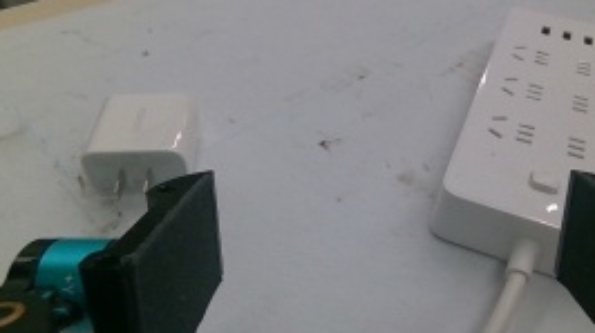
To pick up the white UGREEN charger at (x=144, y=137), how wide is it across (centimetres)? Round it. approx. 5 cm
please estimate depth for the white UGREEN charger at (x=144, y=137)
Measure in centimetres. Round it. approx. 23 cm
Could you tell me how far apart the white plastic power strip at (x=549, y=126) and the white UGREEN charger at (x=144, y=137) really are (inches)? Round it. approx. 8 in
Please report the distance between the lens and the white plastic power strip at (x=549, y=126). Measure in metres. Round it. approx. 0.25 m
